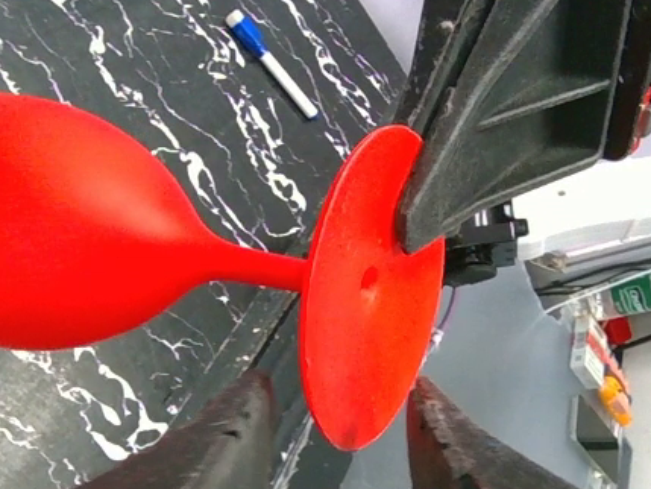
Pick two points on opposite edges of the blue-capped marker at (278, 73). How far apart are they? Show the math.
Actual size ≈ 10.9 cm
Opposite edges: (231, 12), (313, 118)
Size in pixels = sqrt((313 - 231)^2 + (118 - 12)^2) = 134 px
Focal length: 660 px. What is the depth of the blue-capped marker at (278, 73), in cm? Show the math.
Distance from the camera = focal length * actual size / size in pixels = 660 * 10.9 / 134 = 53.7 cm
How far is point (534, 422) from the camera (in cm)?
78.2
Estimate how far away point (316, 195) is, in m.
0.570
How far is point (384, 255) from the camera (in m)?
0.160
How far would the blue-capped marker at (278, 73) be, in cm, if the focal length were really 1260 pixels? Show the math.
Distance from the camera = focal length * actual size / size in pixels = 1260 * 10.9 / 134 = 102.5 cm
